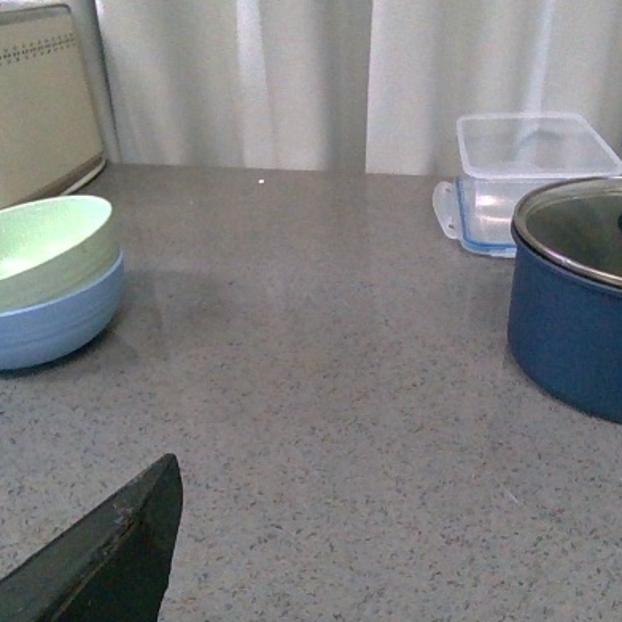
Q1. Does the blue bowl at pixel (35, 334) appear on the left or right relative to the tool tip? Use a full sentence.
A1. Horizontally, the blue bowl at pixel (35, 334) is offset from the gripper to the left.

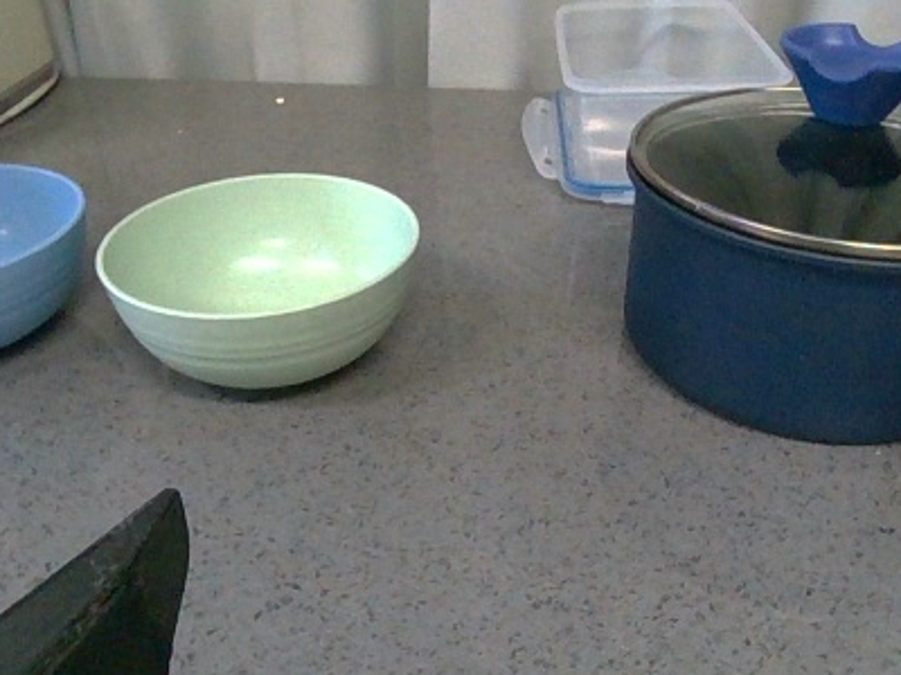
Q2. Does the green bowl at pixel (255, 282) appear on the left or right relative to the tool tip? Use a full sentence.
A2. Horizontally, the green bowl at pixel (255, 282) is offset from the gripper to the left.

